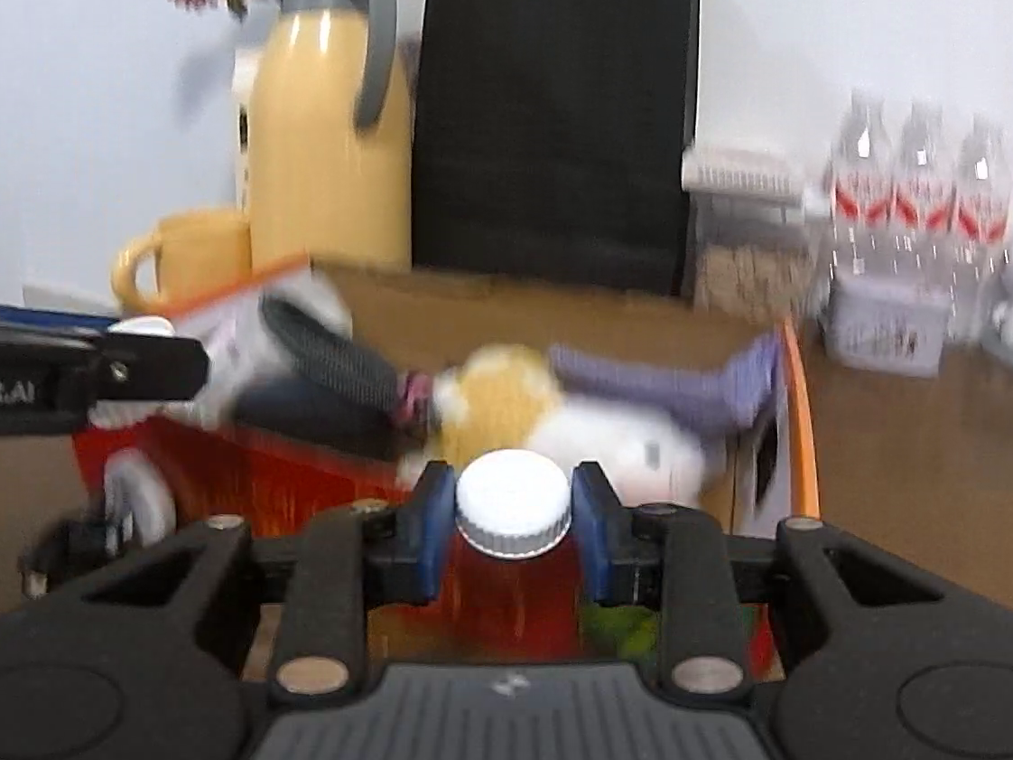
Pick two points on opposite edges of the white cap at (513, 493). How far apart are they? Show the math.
Actual size ≈ 2.1 cm
Opposite edges: (513, 449), (513, 558)
Size in the image = 558 - 449 = 109 px
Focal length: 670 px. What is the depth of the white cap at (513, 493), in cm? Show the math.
Distance from the camera = focal length · actual size / size in the image = 670 · 2.1 / 109 = 12.9 cm
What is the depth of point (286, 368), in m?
0.323
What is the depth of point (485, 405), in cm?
27.4
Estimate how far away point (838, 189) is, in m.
0.548
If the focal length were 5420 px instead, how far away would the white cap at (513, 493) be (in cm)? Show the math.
Distance from the camera = focal length · actual size / size in the image = 5420 · 2.1 / 109 = 104.4 cm
